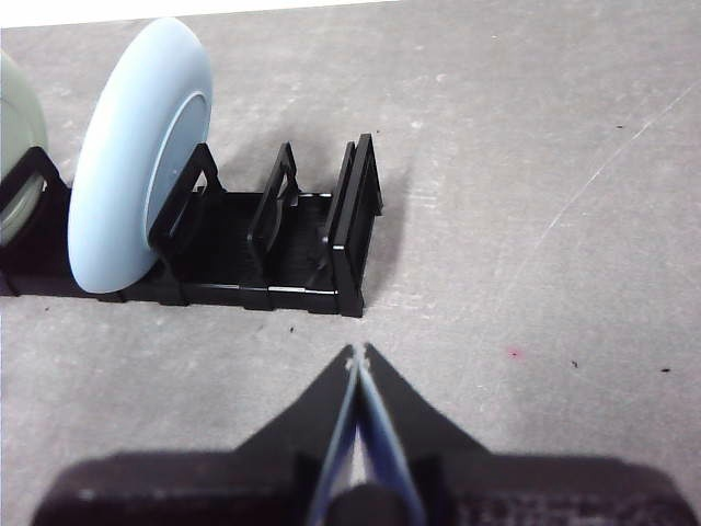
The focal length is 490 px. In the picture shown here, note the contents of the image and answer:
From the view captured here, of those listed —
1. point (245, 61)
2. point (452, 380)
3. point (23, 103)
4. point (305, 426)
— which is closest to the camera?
point (305, 426)

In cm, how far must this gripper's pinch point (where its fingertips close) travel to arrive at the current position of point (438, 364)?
21.8

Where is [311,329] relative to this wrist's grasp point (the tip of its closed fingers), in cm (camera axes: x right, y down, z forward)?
(-3.6, 2.0, 24.1)

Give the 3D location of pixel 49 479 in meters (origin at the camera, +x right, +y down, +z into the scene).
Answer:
(-0.200, 0.141, 0.320)

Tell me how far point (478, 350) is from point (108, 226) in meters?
0.243

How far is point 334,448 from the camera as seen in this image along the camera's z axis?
8.6cm

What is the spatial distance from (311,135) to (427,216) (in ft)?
0.563

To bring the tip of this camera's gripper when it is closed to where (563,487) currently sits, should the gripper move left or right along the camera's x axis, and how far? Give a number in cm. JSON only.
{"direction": "right", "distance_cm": 2.1}

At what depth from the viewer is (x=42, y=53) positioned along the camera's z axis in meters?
0.734

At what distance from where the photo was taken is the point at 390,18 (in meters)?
0.646

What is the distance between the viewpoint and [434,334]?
34.6 cm

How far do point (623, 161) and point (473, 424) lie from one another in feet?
0.880

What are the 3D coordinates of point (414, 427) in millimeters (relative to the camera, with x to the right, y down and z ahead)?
(10, 29, 86)

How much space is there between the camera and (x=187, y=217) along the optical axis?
0.413m

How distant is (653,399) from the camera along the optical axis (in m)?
0.296

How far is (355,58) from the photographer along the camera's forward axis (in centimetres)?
59.6

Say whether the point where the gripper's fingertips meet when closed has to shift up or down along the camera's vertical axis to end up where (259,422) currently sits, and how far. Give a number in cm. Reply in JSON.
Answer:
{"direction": "down", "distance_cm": 7.6}

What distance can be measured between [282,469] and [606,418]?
0.961ft

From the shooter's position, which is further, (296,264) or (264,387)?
(296,264)

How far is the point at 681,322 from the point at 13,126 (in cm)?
52.5

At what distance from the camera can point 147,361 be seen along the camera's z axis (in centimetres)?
36.7

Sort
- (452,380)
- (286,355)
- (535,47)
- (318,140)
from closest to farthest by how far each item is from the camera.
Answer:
(452,380) → (286,355) → (318,140) → (535,47)

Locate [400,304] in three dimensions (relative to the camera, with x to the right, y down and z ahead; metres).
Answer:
(0.031, 0.032, 0.367)

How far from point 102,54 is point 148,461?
79.3 cm

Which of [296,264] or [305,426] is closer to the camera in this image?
[305,426]

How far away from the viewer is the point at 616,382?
0.306 metres

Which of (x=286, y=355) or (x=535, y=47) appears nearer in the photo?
(x=286, y=355)
